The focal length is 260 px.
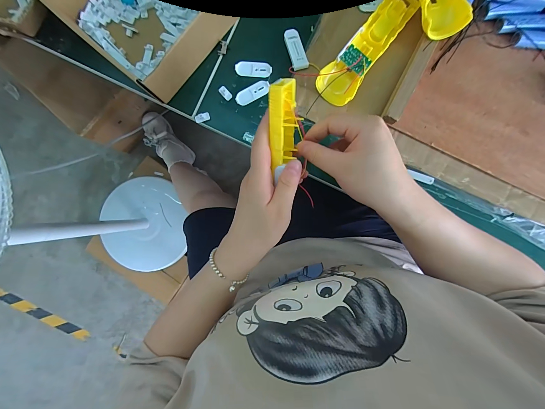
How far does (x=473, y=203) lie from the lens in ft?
1.152

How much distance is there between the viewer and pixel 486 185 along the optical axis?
343 mm

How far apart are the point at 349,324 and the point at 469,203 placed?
266mm

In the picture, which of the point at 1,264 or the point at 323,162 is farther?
the point at 1,264

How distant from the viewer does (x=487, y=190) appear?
1.128 ft

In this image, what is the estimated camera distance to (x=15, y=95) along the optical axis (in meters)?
1.070

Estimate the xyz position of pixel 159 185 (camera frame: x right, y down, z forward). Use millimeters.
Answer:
(-444, -75, 1008)

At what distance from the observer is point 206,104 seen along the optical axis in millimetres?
359

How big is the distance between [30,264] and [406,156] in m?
1.495

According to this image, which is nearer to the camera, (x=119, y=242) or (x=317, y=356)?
(x=317, y=356)

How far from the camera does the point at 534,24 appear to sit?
1.041 ft

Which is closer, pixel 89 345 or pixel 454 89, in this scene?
pixel 454 89

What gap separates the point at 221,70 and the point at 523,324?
0.413 m

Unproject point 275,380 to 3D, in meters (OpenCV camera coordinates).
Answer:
(0.002, 0.130, 0.189)

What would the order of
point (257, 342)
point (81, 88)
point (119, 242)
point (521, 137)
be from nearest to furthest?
point (257, 342), point (521, 137), point (81, 88), point (119, 242)

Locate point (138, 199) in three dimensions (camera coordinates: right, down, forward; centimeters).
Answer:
(-52.0, -2.0, 99.1)

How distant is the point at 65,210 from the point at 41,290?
36.5cm

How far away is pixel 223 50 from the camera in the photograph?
35.4cm

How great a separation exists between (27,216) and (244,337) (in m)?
1.274

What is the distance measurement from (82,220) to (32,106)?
50.7cm

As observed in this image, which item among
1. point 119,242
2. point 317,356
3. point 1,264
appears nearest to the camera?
point 317,356

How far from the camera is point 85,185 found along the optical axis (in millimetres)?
1127

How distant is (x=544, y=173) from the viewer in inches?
12.97
